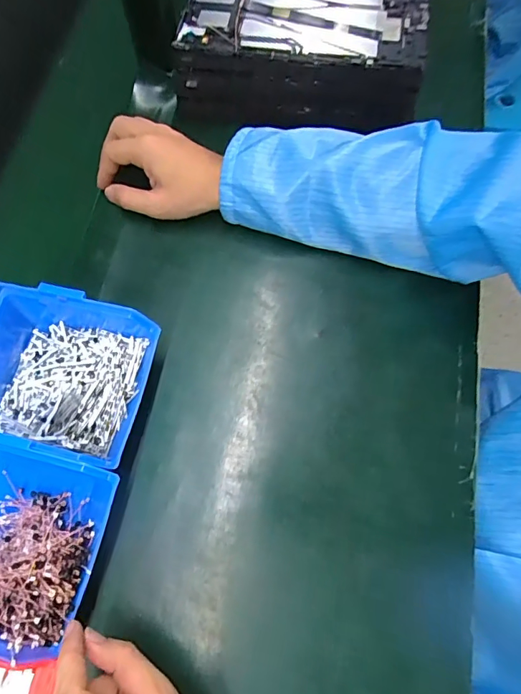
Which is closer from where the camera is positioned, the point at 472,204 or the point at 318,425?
the point at 472,204

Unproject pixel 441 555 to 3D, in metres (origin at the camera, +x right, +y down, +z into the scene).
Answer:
(0.136, 0.160, 0.331)

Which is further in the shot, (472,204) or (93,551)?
(472,204)

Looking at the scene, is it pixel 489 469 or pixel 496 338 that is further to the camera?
pixel 496 338

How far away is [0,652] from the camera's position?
244mm

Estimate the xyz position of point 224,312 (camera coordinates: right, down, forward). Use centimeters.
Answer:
(-3.6, -3.1, 40.2)

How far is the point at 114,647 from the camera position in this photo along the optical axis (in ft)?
0.85

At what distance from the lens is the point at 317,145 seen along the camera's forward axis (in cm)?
39.3

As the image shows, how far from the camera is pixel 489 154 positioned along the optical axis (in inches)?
13.77

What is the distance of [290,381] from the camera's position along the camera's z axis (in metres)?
0.38

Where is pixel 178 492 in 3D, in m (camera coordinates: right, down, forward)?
(-0.069, 0.120, 0.342)

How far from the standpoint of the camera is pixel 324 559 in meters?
0.33

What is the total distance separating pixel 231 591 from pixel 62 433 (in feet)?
0.60

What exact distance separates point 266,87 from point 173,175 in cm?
13.9

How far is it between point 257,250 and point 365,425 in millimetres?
199

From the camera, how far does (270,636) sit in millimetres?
308

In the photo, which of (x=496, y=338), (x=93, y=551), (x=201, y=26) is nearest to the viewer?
(x=93, y=551)

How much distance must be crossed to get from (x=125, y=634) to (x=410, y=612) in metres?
0.21

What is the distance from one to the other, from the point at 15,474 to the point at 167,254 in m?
0.24

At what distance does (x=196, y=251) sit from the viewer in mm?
424

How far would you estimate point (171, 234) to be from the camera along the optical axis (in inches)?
16.87

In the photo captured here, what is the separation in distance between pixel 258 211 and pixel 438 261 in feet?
0.54

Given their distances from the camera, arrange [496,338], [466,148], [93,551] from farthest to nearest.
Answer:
[496,338]
[466,148]
[93,551]
